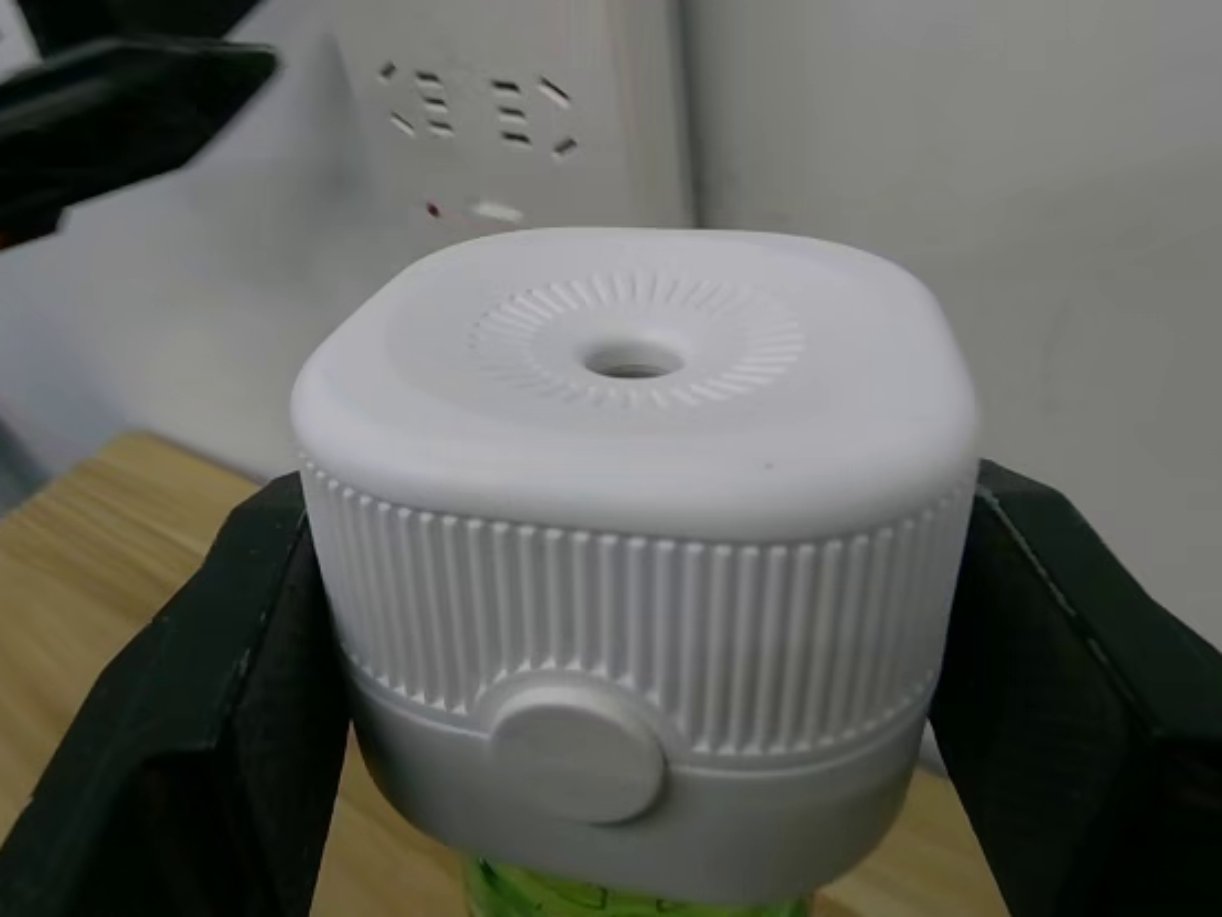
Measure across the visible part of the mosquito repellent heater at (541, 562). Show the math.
Physical size ≈ 5.0 cm
Edges: (317, 554), (956, 577)
Size in the image = √((956 − 317)² + (577 − 554)²) = 639 px
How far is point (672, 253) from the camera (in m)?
0.10
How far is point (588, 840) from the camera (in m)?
0.07
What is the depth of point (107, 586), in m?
0.49
